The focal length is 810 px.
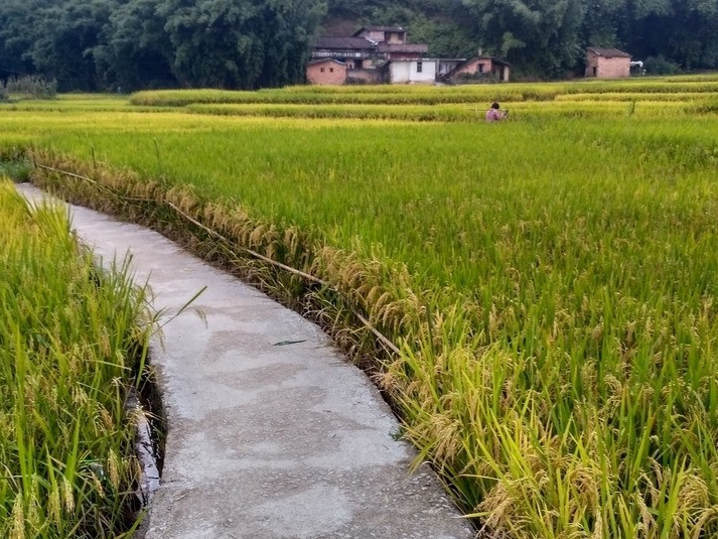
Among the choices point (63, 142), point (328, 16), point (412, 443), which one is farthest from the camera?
point (328, 16)

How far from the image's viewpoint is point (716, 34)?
4676 cm

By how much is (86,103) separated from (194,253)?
82.7ft

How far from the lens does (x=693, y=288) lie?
321 cm

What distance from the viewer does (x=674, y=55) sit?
4802cm

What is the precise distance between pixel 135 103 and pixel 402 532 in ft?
94.2

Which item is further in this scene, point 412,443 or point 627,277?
point 627,277

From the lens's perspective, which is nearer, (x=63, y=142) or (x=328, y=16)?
(x=63, y=142)

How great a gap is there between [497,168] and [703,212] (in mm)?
2254

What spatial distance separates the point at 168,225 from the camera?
710 cm

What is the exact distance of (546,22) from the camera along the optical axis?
1725 inches

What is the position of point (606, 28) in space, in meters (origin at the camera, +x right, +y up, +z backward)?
(14.71, 14.27, -48.29)

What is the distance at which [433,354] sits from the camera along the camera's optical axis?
2.86 m

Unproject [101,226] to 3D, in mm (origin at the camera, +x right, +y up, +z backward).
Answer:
(-2371, 396, -7450)

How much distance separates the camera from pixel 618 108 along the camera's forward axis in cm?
1703

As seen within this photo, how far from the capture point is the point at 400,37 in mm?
50097

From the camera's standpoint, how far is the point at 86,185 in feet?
29.9

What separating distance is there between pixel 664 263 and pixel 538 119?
11.2 metres

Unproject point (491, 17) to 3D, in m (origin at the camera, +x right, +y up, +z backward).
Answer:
(7.34, 13.88, -44.99)

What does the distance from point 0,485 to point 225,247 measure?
3.71 m

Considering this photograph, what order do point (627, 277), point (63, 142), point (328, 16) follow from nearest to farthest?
point (627, 277), point (63, 142), point (328, 16)

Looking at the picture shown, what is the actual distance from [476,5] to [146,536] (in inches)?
1870

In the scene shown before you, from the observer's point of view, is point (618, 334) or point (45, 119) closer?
point (618, 334)
